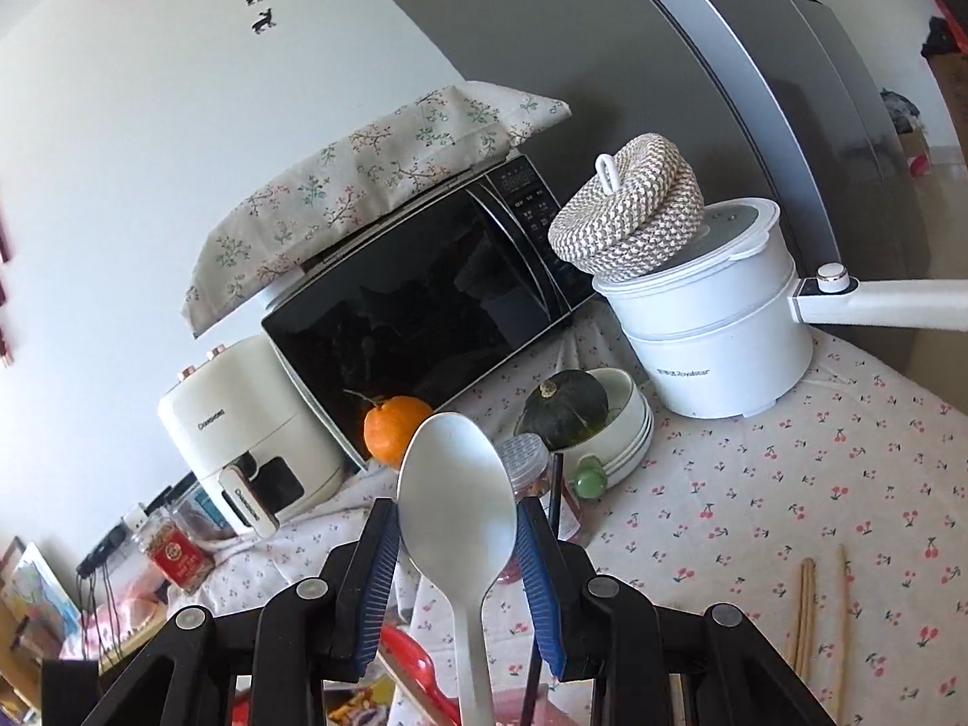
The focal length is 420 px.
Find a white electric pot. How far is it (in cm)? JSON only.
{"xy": [714, 326], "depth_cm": 32.3}
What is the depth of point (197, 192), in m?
0.691
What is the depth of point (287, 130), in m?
0.710
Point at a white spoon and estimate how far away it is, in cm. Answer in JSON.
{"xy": [454, 494], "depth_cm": 12.6}
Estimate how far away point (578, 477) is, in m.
0.359
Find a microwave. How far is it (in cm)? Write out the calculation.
Location: (439, 292)
Endpoints: (375, 222), (485, 374)
Span in the image = √((485 - 375)² + (374 - 222)²) = 188 px
Real span ≈ 25.9 cm
Depth = focal length · real span / span in the image = 420 · 25.9 / 188 = 57.9 cm
